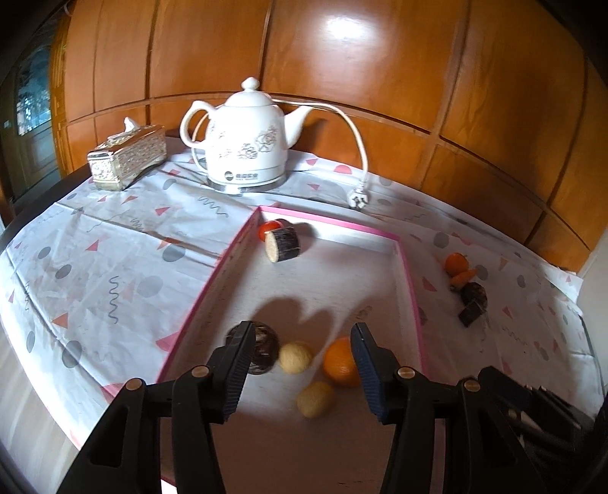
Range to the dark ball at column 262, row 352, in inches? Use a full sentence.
The z-distance from the camera to the dark ball at column 262, row 352 is 6.1 inches.
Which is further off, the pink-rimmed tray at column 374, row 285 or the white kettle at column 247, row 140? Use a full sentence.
Seen from the camera, of the pink-rimmed tray at column 374, row 285 and the white kettle at column 247, row 140 the further one is the white kettle.
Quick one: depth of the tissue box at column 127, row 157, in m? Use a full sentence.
Along the camera's viewing axis, the tissue box at column 127, row 157 is 0.330 meters out.
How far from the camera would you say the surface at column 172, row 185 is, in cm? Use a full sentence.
In this image, the depth of the surface at column 172, row 185 is roughly 35.3 centimeters.
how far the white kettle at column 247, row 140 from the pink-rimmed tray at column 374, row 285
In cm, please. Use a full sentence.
The straight-line distance between the white kettle at column 247, row 140 and the pink-rimmed tray at column 374, row 285 is 27.2 centimeters.
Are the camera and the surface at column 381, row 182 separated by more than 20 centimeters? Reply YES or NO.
YES
